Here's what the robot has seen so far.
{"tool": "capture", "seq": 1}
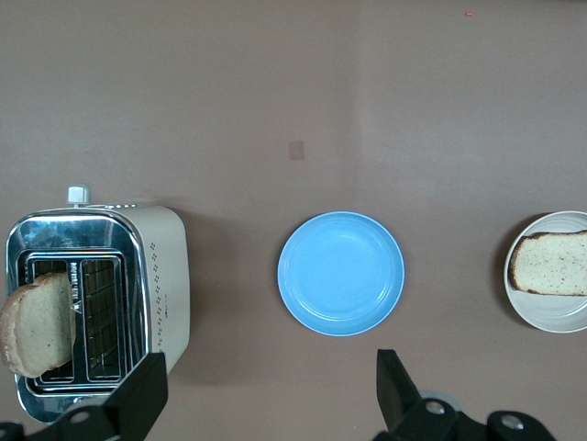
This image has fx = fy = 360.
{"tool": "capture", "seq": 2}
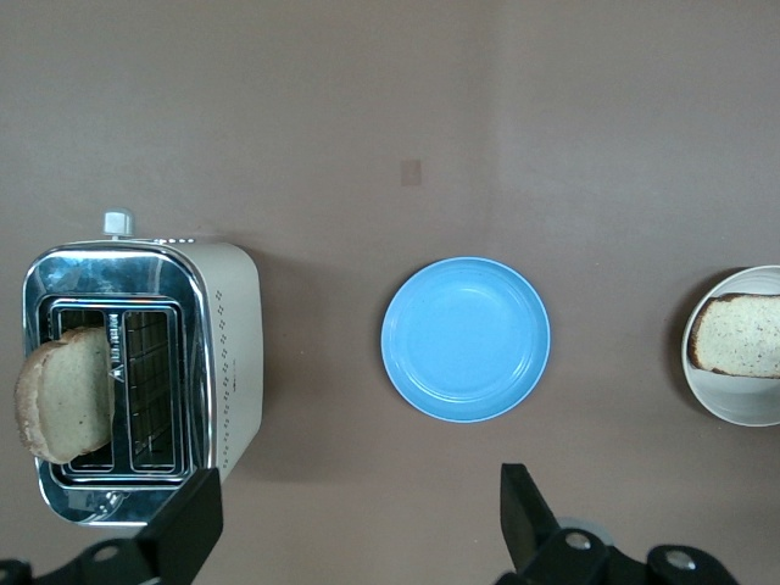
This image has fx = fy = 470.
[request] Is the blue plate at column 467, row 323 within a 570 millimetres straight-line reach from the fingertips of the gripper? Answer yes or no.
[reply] Yes
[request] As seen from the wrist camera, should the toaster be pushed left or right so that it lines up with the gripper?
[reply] Right
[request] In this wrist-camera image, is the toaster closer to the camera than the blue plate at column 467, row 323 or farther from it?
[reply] Closer
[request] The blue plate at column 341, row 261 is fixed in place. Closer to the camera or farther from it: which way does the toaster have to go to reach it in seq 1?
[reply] Farther
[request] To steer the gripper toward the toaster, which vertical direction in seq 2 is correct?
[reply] Up
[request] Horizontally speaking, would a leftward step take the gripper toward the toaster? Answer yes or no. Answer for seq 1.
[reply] Yes
